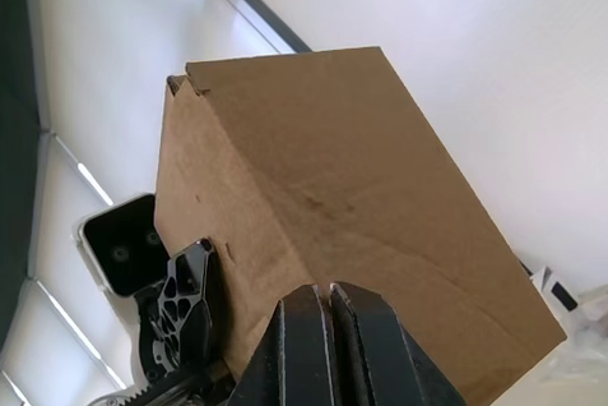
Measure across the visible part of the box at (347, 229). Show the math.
Physical size ≈ 7.6 cm
Opposite edges: (232, 305), (452, 161)
Size in the image = √((452 - 232)² + (305 - 161)²) = 263 px
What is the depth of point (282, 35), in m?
0.98
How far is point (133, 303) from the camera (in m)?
0.23
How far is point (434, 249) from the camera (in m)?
0.13
